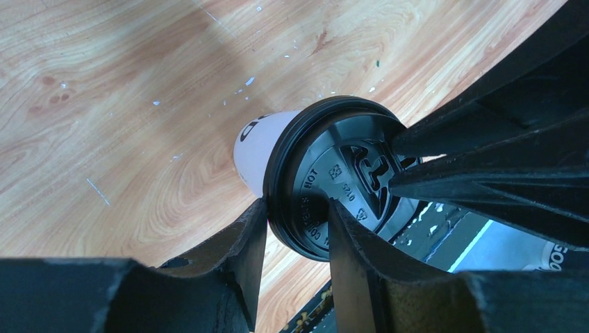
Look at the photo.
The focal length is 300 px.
* **fingertip distance (the black lid):** 3 centimeters
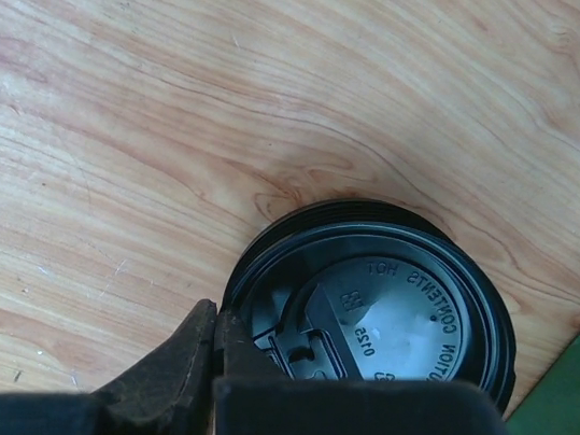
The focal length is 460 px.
* **fingertip distance (the black lid):** 5 centimeters
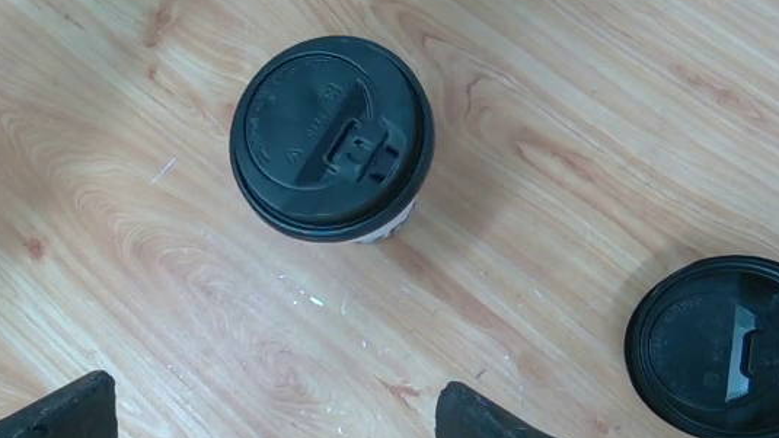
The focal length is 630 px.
* **fingertip distance (the black lid @ (740, 338)):** 27 centimeters
